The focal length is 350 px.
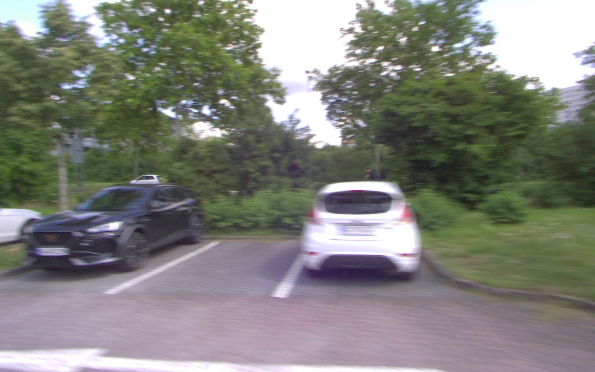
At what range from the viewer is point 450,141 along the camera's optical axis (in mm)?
11973

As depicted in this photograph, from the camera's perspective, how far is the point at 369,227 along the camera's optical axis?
490 centimetres

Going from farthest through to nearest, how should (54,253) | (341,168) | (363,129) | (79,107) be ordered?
(363,129), (341,168), (79,107), (54,253)

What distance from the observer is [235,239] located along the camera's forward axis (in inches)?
367

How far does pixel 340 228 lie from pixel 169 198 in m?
4.52

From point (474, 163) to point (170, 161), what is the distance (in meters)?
12.0

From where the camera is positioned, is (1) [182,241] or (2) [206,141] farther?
(2) [206,141]

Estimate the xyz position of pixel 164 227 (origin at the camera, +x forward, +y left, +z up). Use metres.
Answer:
(7.25, 2.75, -0.82)

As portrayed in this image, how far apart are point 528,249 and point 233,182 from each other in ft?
35.3

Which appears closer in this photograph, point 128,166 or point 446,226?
point 446,226

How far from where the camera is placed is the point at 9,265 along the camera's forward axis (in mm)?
6348

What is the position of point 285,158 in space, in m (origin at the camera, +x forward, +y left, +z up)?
(14.50, 0.51, 1.07)

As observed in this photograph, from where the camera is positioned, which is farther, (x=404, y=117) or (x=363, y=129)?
(x=363, y=129)

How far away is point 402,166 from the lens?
1342 centimetres

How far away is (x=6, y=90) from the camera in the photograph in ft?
24.6

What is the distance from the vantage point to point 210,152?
1528 centimetres

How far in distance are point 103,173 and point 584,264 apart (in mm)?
63775

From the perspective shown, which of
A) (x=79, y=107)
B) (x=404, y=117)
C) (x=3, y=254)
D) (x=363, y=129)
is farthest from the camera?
(x=363, y=129)

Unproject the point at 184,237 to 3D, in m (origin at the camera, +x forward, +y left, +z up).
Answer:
(8.36, 2.68, -1.18)

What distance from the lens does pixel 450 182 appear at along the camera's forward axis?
13.3m

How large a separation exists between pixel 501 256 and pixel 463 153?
6.91m

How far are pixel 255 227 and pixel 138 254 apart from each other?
382cm

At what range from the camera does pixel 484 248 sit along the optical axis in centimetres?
641
